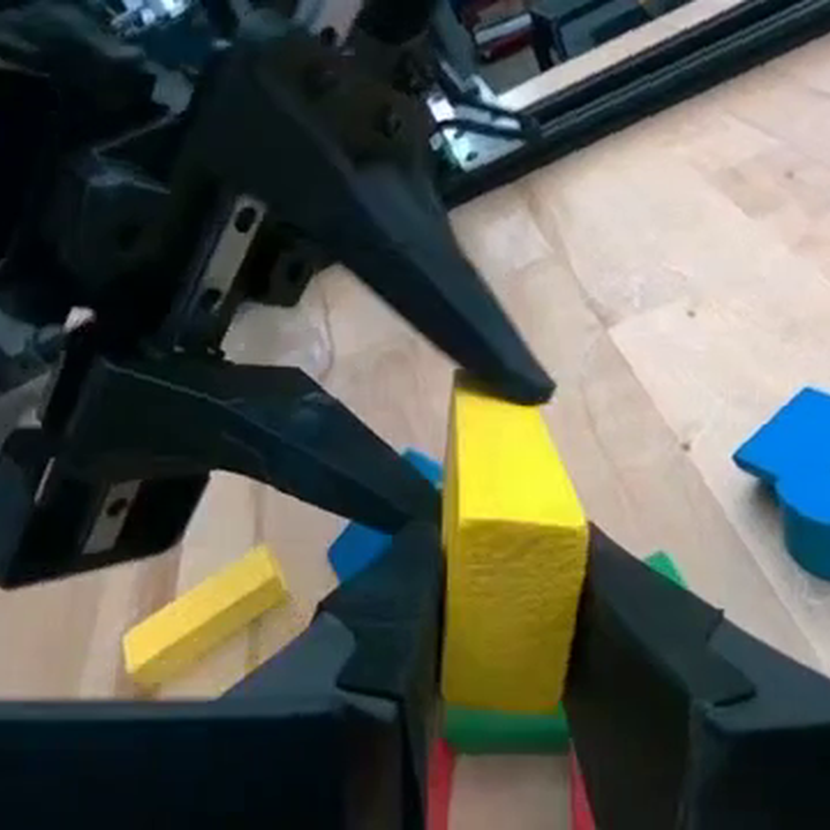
[request] If a pointer landed on the cyan block at (821, 436) when it was meant for the yellow block at (240, 591), which direction would correct it, right or left?
[reply] left
[request] Suppose something hits the yellow block at (240, 591) on the side next to the cyan block at (821, 436). Does the yellow block at (240, 591) move right or left in the image?
[reply] left
[request] Pushing a blind up over this picture from the bottom, which disappears first: the yellow block at (240, 591) or the cyan block at (821, 436)?
[reply] the yellow block
